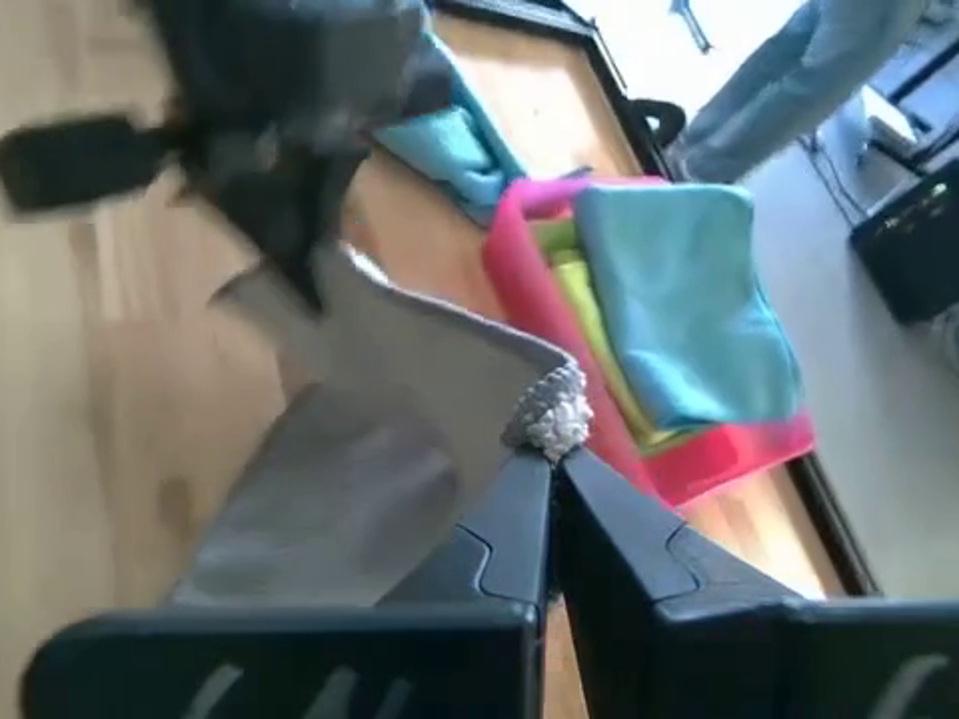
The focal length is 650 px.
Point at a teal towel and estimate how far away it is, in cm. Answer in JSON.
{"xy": [698, 340], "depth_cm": 47.4}
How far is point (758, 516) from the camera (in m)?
0.523
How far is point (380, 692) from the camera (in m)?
0.036
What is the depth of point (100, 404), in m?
0.336
